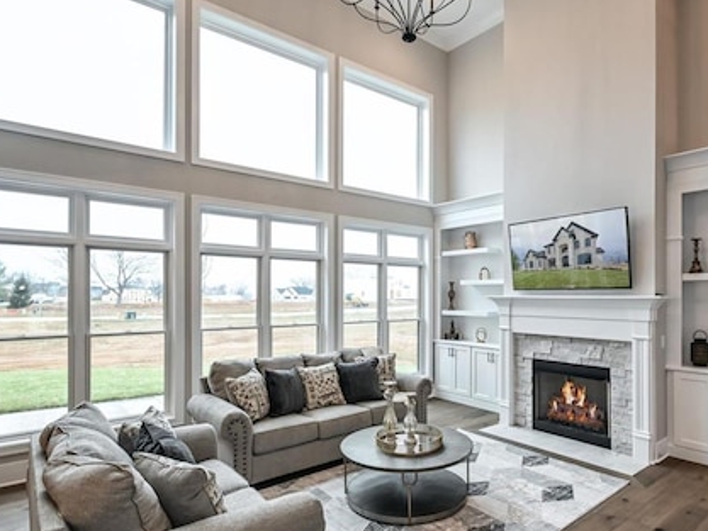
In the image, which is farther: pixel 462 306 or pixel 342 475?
pixel 462 306

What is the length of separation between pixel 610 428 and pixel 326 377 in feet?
9.62

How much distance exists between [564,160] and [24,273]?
534 centimetres

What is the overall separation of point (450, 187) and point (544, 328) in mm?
3176

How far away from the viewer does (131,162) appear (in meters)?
4.84

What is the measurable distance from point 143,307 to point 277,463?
2156 mm

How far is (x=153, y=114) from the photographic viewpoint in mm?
5144

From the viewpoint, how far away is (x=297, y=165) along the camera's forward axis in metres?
6.07

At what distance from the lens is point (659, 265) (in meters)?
4.07

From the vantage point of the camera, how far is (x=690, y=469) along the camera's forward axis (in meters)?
3.71

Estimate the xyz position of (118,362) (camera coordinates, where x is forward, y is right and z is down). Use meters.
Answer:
(4.72, -2.24, 0.96)

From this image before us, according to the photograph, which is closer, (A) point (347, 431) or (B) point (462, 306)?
(A) point (347, 431)

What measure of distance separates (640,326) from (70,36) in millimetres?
6075

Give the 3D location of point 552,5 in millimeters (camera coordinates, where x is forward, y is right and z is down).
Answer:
(5084, 2272, -2917)

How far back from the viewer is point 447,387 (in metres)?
6.66

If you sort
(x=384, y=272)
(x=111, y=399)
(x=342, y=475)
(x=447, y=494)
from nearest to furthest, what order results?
(x=447, y=494) → (x=342, y=475) → (x=111, y=399) → (x=384, y=272)

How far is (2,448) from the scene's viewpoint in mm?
4101

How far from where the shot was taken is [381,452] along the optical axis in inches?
129

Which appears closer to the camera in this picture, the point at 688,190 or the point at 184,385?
the point at 688,190

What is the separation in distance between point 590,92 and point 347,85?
130 inches

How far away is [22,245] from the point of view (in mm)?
4416

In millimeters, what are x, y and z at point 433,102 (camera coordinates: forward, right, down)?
(7269, 1313, -2550)

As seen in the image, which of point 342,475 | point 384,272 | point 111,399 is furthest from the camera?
point 384,272
